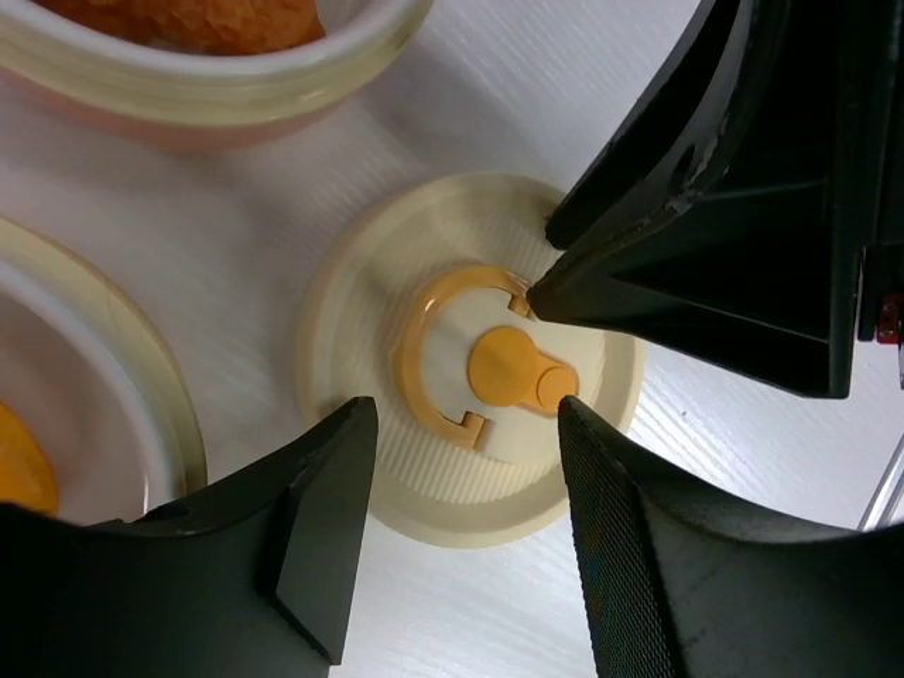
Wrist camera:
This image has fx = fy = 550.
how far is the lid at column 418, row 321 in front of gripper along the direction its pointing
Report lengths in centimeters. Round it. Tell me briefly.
Around 2cm forward.
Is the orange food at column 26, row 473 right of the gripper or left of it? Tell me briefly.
Should be left.
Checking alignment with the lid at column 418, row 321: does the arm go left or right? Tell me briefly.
Left, I think.
